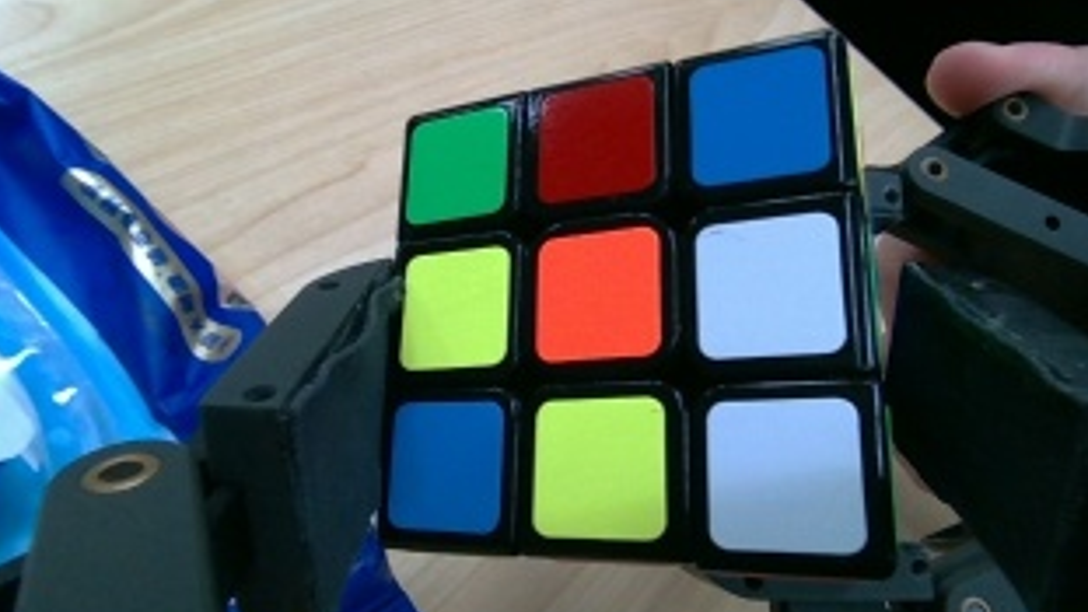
(1) is the cube thinner than 10 cm across
True or false?
Solution: true
